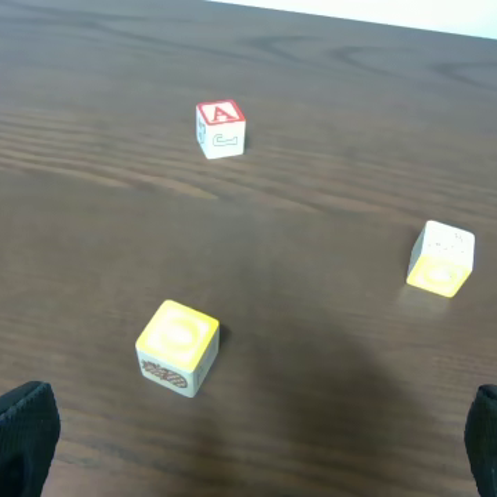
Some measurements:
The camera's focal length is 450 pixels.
What's the sideways correction so the jaws line up with the yellow block? No need to be exact. Tell me briefly.
Answer:
That's 3 centimetres left.
The yellow block: still ahead of the fingertips after they advance 4.2 centimetres in the direction they face?
Answer:
Yes.
